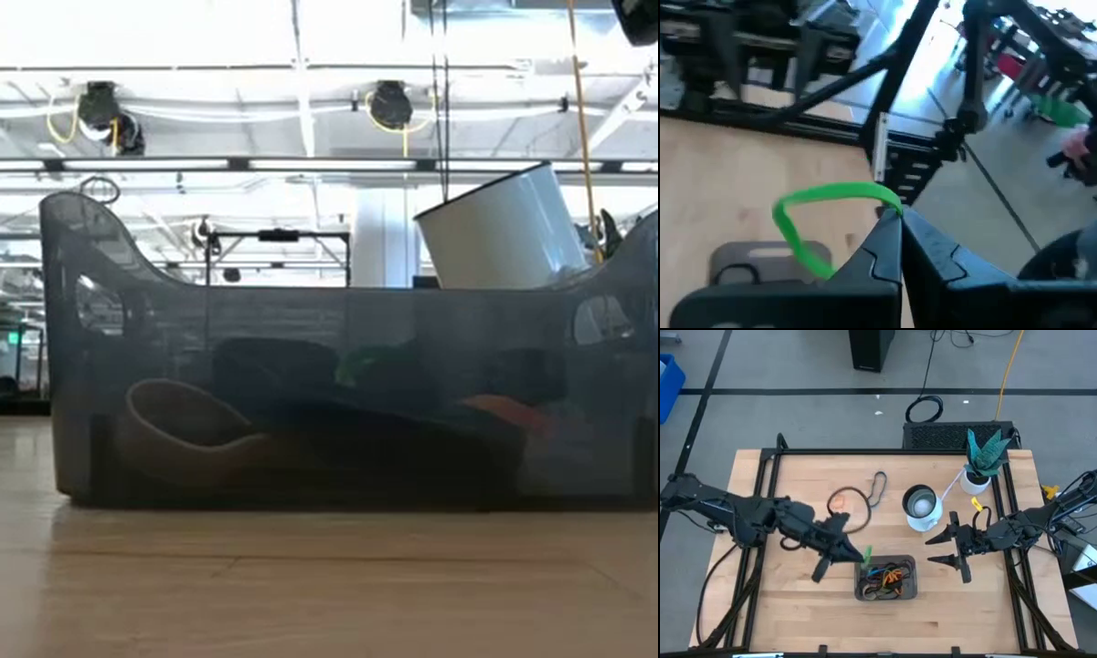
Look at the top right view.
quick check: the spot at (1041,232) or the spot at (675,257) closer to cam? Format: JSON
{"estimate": "spot at (675,257)"}
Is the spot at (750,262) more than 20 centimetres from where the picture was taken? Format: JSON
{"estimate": true}
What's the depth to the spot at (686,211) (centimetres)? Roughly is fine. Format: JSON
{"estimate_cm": 42}
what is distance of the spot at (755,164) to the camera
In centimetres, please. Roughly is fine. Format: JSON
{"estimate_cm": 54}
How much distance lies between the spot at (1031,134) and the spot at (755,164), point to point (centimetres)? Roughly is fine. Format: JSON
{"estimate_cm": 407}
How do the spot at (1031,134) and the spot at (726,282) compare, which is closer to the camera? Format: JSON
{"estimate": "spot at (726,282)"}
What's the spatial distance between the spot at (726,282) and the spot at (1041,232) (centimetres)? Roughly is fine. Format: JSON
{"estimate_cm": 247}
